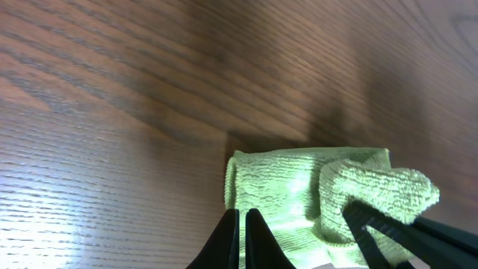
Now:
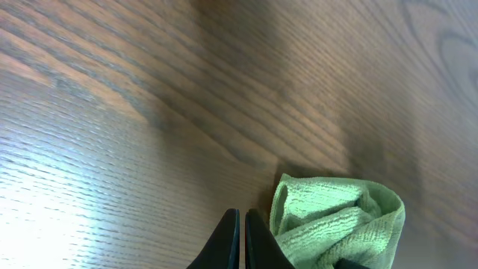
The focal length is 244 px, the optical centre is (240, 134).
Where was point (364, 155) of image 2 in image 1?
[334, 120]
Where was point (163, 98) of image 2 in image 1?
[67, 77]
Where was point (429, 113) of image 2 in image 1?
[408, 66]
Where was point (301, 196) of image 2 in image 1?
[254, 171]
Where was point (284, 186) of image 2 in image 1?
[234, 162]
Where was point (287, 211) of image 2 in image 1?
[240, 191]
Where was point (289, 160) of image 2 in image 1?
[240, 134]
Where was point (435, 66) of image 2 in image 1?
[411, 11]
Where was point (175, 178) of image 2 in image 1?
[98, 170]
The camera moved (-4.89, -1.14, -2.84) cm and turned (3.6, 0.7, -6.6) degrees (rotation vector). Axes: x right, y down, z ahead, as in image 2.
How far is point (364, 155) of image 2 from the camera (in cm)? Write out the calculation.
Same point in image 1: (334, 120)
Lens distortion: small
Corrected for the turn = (334, 120) rotated by (-3.6, -0.7, 6.6) degrees = (331, 146)
Parallax in x = 331 - 364 = -33 px
Pixels from centre = 331 - 240 = 91 px
Depth = (focal length * move right - pixels from centre * move ahead) / parallax = (244 * (-4.89) - 91 * (-2.84)) / (-33) = (-1193.16 - (-258.44)) / (-33) = -934.72 / (-33) = 28.3 cm
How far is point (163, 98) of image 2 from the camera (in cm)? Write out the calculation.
Same point in image 1: (67, 77)
Lens distortion: small
Corrected for the turn = (67, 77) rotated by (-3.6, -0.7, 6.6) degrees = (72, 73)
Parallax in x = 72 - 163 = -91 px
Pixels from centre = 72 - 240 = -168 px
Depth = (focal length * move right - pixels from centre * move ahead) / parallax = (244 * (-4.89) - (-168) * (-2.84)) / (-91) = (-1193.16 - 477.12) / (-91) = -1670.28 / (-91) = 18.4 cm
